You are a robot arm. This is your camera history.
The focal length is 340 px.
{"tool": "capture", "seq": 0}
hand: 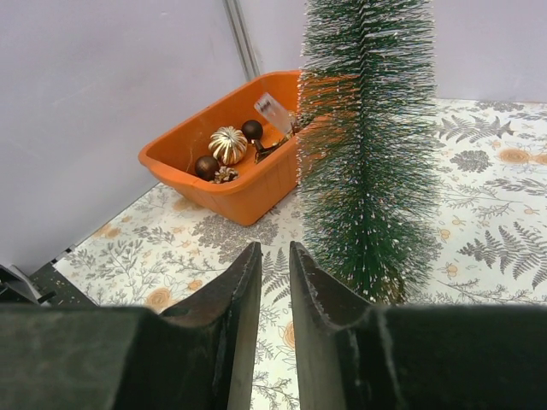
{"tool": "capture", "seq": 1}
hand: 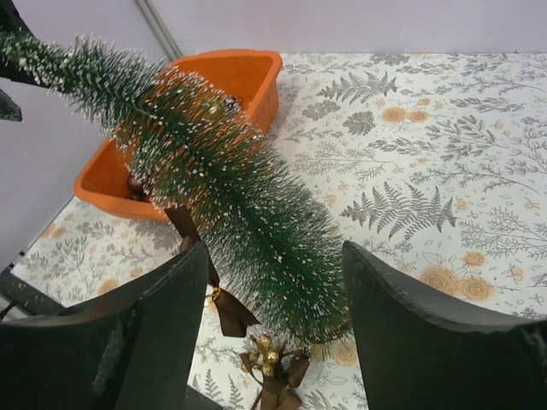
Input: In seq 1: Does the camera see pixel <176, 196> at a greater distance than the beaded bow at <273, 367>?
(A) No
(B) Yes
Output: A
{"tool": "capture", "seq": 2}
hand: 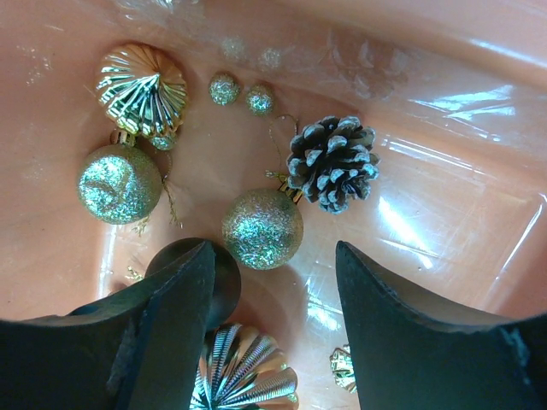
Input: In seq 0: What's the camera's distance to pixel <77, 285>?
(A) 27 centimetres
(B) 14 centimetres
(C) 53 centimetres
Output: C
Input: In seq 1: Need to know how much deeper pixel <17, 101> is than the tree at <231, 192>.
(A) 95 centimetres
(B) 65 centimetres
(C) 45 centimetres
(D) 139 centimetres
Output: C
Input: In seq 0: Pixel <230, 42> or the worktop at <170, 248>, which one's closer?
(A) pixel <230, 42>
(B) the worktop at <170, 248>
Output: B
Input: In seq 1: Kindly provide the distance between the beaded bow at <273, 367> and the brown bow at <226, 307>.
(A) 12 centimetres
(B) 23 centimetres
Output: A
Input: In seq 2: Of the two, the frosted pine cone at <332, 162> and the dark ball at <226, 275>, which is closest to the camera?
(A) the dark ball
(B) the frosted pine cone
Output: B
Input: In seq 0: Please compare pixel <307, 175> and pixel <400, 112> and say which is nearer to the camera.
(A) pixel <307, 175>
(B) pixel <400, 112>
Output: B
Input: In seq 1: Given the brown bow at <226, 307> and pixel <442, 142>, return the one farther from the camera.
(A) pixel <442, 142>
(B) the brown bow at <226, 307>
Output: A
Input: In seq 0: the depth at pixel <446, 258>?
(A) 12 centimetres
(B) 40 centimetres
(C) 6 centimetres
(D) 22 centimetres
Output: B
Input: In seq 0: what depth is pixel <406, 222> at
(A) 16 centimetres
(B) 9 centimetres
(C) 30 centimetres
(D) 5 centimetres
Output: C
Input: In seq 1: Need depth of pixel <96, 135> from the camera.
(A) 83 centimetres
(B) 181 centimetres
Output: A
